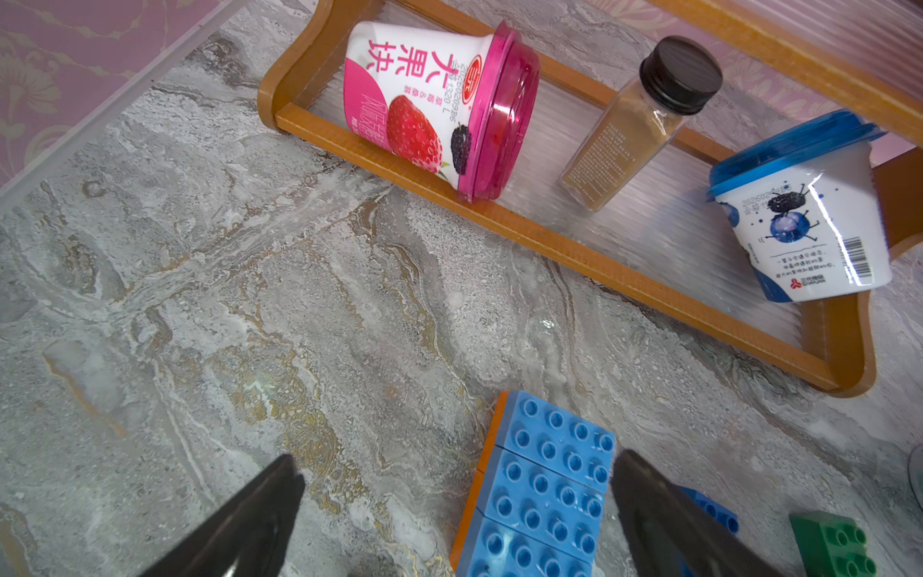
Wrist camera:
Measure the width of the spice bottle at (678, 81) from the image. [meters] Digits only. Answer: 0.040
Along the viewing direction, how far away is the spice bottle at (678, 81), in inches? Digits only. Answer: 6.8
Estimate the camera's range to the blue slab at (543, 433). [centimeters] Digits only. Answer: 18.4
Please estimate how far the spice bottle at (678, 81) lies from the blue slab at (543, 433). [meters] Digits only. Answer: 0.195
